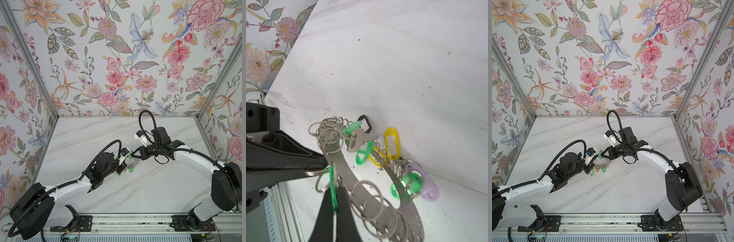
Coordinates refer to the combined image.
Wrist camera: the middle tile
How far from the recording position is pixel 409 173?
0.22m

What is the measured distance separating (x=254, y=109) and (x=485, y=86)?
0.901ft

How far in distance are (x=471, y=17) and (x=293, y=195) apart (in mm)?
468

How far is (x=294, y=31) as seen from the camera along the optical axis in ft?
1.73

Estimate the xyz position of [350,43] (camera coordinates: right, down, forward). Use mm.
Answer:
(-44, -184, 349)

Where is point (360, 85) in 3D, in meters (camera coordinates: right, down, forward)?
(-0.016, -0.072, 0.306)

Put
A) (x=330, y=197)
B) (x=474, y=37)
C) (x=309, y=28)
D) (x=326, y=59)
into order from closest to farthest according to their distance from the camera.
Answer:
(x=330, y=197)
(x=474, y=37)
(x=326, y=59)
(x=309, y=28)

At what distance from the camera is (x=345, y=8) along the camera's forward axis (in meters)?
0.39

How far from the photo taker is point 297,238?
0.984 ft

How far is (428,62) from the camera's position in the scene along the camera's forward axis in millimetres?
253

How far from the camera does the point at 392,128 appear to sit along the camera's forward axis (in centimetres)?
25.6

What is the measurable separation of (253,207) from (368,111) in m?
0.22

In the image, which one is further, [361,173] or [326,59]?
[326,59]

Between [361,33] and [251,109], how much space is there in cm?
30.3

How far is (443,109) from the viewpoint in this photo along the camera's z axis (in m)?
0.23

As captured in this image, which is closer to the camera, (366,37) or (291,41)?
(366,37)

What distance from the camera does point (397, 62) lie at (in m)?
0.28

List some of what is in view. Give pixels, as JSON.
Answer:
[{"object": "keyring", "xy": [340, 159]}]
